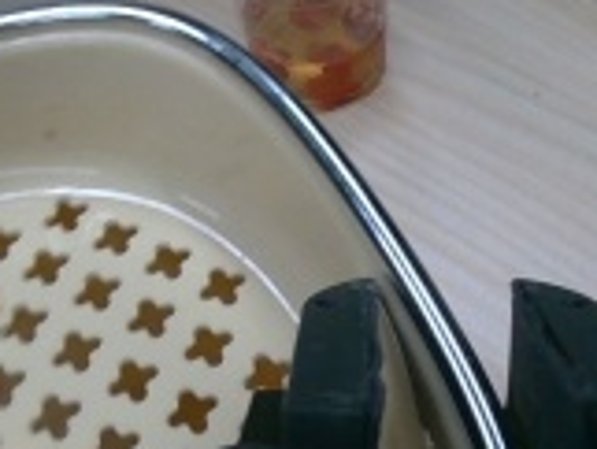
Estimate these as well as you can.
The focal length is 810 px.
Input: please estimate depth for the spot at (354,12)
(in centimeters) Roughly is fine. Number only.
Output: 27
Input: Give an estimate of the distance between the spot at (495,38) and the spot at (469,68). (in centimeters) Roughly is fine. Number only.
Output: 2
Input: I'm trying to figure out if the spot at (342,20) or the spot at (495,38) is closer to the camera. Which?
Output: spot at (342,20)
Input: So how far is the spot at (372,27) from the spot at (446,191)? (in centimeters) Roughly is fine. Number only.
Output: 6
